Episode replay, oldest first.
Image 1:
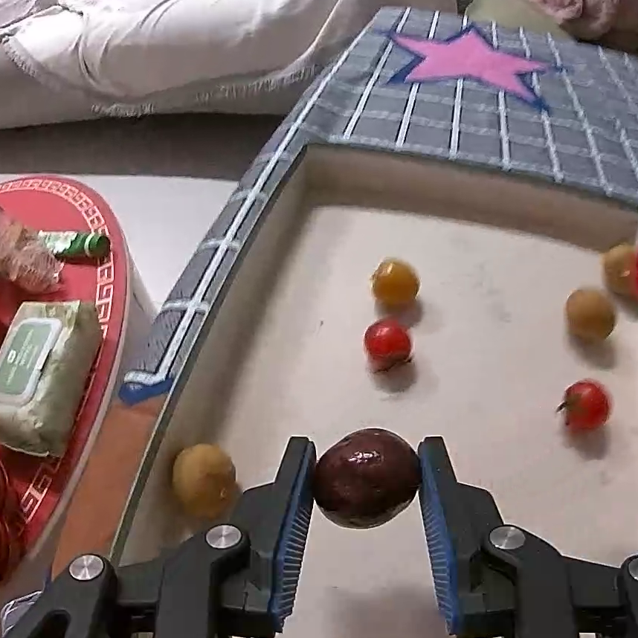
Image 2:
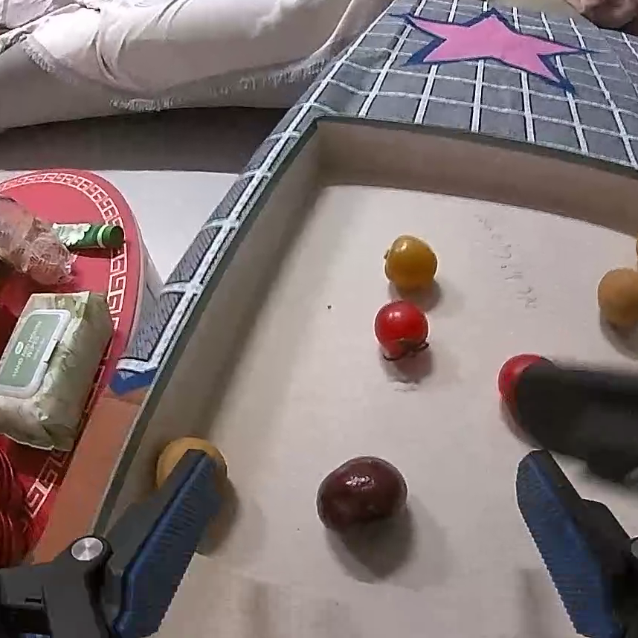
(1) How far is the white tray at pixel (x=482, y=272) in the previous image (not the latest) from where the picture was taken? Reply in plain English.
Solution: The depth is 233mm.
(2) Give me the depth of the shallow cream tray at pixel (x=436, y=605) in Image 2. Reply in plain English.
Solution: Maybe 125mm.
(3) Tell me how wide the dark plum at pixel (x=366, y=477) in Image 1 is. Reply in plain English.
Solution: About 27mm, judging by the image.
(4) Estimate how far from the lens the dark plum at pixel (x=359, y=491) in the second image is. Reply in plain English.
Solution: Roughly 126mm from the viewpoint.
